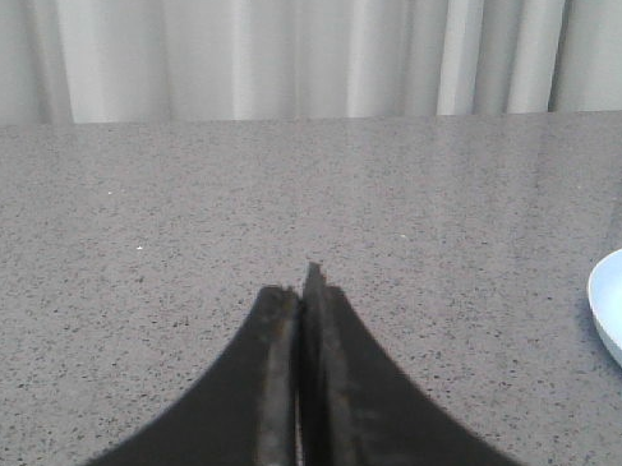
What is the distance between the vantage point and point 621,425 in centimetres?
32.2

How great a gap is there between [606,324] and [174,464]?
1.158 ft

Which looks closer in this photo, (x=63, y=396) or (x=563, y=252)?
(x=63, y=396)

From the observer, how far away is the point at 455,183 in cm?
56.5

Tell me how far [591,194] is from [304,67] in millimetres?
333

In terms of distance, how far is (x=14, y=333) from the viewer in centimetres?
37.8

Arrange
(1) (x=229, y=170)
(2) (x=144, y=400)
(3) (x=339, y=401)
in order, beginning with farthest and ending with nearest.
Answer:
1. (1) (x=229, y=170)
2. (2) (x=144, y=400)
3. (3) (x=339, y=401)

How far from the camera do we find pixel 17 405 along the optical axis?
329 mm

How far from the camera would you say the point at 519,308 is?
0.404m

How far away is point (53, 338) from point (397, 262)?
9.07 inches

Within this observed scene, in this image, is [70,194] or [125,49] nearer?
[70,194]

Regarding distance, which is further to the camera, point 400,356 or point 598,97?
point 598,97

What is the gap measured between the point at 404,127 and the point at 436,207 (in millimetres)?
193

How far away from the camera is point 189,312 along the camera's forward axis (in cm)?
39.7

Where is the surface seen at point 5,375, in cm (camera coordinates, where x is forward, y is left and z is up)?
(34.7, 16.6, -7.7)

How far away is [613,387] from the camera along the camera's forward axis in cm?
34.5

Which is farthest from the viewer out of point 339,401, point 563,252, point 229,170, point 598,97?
point 598,97

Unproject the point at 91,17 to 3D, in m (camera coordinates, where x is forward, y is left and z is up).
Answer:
(0.635, 0.227, 0.223)

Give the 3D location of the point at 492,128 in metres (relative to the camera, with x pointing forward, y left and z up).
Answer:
(0.690, -0.200, 0.116)

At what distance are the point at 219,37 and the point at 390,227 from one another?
318mm

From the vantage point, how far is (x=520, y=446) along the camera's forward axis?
0.311 metres

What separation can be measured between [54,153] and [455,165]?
15.48 inches

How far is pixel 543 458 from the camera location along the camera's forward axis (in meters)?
0.305
